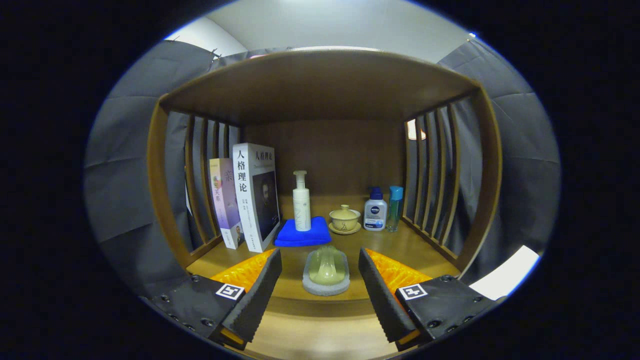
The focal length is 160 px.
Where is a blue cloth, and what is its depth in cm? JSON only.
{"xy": [292, 238], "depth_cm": 35.8}
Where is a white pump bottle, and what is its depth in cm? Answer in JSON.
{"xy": [301, 191], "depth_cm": 40.3}
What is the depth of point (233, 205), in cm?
32.7
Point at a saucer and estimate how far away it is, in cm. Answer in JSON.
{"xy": [354, 230], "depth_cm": 40.5}
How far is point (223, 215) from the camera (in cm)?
29.7
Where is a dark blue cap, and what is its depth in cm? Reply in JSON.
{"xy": [376, 193], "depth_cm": 40.9}
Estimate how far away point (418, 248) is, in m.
0.30
